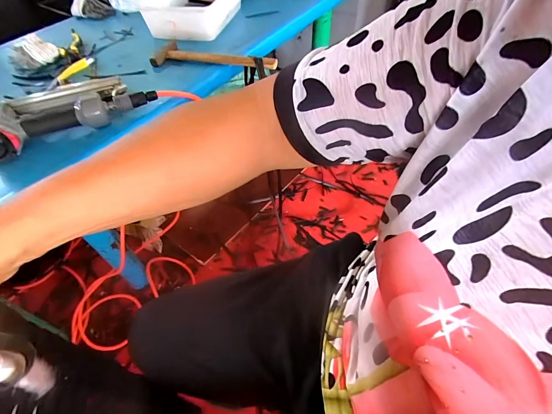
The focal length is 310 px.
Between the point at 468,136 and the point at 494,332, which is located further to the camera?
the point at 468,136

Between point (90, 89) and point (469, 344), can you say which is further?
point (90, 89)

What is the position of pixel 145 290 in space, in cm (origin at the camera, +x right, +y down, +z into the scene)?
(-36.2, 23.1, 84.8)

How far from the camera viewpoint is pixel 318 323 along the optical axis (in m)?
0.376

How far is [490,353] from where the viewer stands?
6.58 inches

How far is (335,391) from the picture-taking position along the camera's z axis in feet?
0.943

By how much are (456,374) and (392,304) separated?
5.4cm

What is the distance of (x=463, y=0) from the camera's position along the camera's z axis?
16.4 cm

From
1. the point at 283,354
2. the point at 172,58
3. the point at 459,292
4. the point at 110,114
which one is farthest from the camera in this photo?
the point at 172,58

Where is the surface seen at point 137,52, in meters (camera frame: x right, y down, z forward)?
(-0.316, -0.352, 0.696)

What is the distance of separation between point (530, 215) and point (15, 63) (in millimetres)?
922

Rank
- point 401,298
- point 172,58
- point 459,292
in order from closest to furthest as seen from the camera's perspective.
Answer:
1. point 459,292
2. point 401,298
3. point 172,58

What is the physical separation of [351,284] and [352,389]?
0.115 meters

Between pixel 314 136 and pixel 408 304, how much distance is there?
13.1 cm

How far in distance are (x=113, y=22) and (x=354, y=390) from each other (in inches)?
39.45

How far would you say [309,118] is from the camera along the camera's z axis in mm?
219

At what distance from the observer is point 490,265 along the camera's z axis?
0.564 feet

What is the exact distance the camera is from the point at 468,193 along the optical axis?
0.189 meters

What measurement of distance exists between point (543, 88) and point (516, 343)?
0.402 feet

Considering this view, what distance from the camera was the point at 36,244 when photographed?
0.602 feet

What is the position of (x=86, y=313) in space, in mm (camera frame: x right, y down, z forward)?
(-493, 277, 789)

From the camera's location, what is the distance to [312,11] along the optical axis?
0.799m

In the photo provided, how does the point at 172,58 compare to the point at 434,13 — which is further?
the point at 172,58
